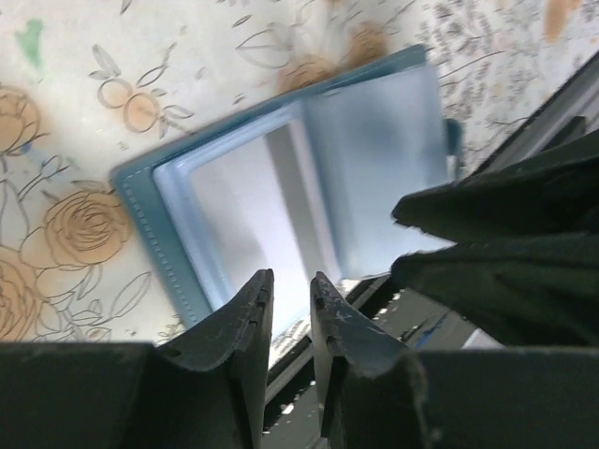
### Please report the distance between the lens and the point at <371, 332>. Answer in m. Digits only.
0.088

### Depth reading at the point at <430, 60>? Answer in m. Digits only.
0.230

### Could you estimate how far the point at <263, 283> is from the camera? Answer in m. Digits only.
0.126

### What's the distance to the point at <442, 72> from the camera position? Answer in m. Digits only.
0.240

